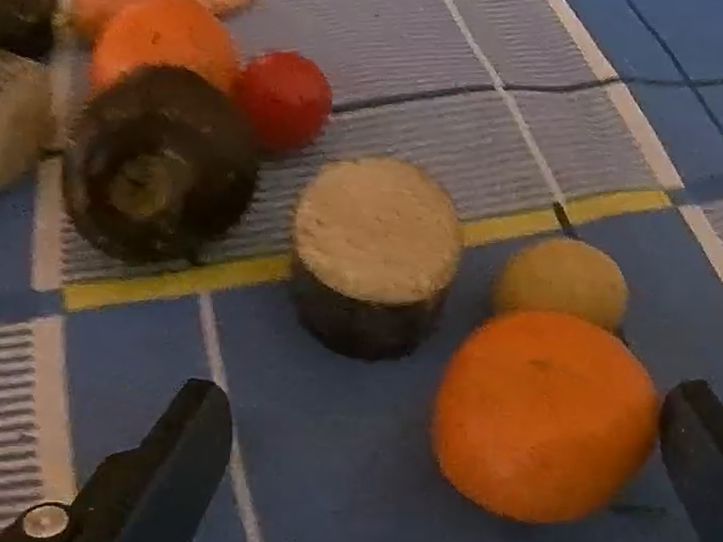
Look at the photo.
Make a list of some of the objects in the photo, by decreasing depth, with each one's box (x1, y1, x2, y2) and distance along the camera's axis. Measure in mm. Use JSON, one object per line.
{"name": "red cherry tomato", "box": [233, 51, 332, 151], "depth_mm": 158}
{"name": "small brown ball", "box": [493, 237, 628, 331], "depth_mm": 138}
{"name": "cut root vegetable piece", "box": [290, 158, 463, 360], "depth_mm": 128}
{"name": "orange fruit", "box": [432, 311, 659, 523], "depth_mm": 103}

